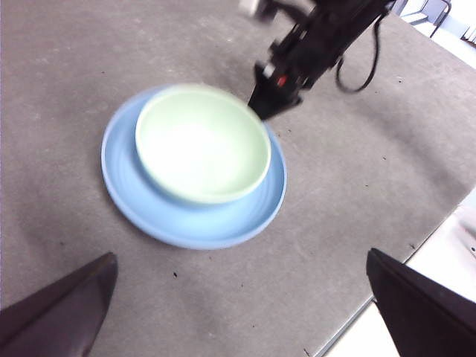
Vertical direction in the photo, the green bowl at 204,146 to the blue plate at 179,223: down.
Direction to move the gripper sideways, toward the blue plate at 179,223: left.
The sideways direction that takes the gripper away from the green bowl at 204,146 is right.
